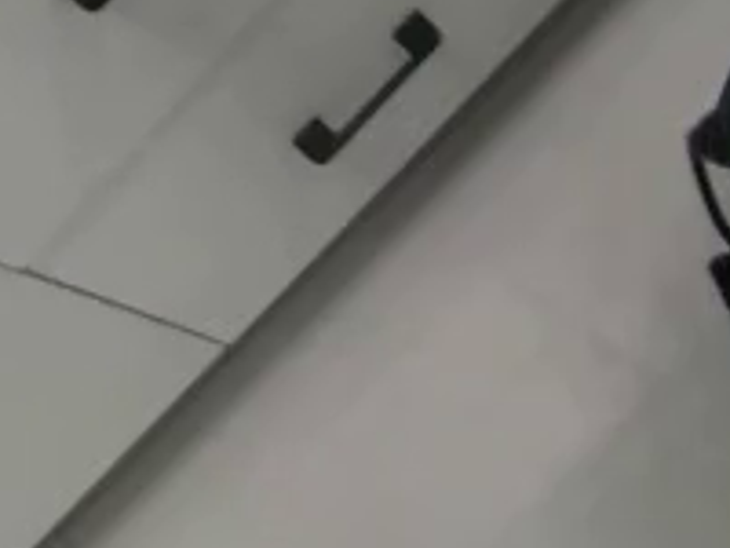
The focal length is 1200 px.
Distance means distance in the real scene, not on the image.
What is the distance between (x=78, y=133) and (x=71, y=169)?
0.066 ft

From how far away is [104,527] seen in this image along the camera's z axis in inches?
30.11

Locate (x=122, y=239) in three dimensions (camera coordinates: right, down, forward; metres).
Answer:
(-0.124, -0.017, 0.595)

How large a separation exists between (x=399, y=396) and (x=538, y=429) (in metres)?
0.096

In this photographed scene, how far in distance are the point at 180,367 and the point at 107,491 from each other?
0.113 metres

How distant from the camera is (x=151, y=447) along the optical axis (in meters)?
0.752

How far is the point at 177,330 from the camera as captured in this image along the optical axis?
674 mm

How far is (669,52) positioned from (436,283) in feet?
0.714

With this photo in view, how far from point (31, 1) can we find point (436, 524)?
468 millimetres

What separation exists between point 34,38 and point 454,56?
261 mm

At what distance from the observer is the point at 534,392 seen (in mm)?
798

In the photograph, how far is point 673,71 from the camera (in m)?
0.813

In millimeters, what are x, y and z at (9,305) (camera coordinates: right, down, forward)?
(-176, 16, 576)

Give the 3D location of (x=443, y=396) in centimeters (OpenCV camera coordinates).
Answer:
(4.8, 8.1, 82.0)

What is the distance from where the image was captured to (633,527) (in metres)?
0.756

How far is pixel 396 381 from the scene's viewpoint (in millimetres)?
834

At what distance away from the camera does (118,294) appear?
2.041ft

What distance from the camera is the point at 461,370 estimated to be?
81.9 centimetres
